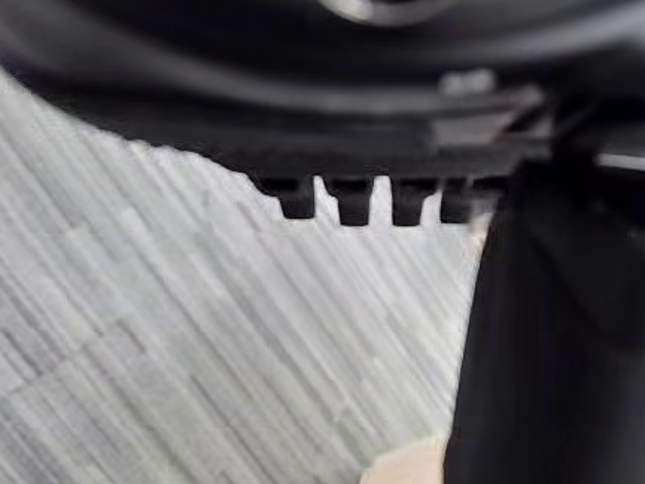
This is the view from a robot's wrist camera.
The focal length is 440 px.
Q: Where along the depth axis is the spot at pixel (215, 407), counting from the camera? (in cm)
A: 89 centimeters.
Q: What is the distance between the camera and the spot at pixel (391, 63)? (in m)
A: 0.05 meters.
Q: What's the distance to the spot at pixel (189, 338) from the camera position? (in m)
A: 0.92 meters.
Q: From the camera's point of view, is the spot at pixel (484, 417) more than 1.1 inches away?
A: Yes.
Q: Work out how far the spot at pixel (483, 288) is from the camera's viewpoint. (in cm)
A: 7 centimeters.
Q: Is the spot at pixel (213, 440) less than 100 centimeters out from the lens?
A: Yes.
